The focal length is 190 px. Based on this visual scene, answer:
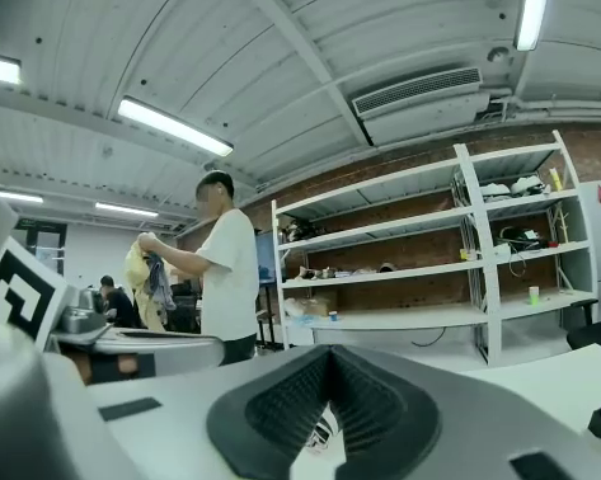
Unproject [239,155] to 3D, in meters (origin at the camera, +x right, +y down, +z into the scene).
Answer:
(-0.886, -1.196, 2.646)

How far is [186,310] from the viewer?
253.4 cm

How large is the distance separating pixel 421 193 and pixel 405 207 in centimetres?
22.7

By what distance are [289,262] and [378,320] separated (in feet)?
5.00

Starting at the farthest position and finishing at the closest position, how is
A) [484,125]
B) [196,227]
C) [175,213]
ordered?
[196,227] → [175,213] → [484,125]

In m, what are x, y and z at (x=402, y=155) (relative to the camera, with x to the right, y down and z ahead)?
(1.173, -1.036, 1.994)

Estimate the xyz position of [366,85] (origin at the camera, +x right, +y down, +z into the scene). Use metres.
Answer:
(0.586, -1.548, 1.556)

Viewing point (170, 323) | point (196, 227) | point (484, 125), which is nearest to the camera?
point (484, 125)

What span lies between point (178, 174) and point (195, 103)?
1539mm

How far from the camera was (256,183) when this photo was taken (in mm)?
3230

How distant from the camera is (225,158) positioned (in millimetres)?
2660

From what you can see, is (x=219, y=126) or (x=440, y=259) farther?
(x=219, y=126)

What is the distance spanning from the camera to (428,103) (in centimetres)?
136.4

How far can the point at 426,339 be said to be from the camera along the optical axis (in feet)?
5.03

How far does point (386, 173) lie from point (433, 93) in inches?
39.92

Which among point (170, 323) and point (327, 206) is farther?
point (170, 323)

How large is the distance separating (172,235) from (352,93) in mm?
5541

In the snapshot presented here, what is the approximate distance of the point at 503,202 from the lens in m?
0.92

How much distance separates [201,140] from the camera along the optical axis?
1.77m

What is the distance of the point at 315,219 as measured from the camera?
2.54 m

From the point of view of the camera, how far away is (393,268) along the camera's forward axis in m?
1.40

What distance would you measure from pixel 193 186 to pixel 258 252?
6.380ft

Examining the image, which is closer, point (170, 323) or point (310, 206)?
point (310, 206)
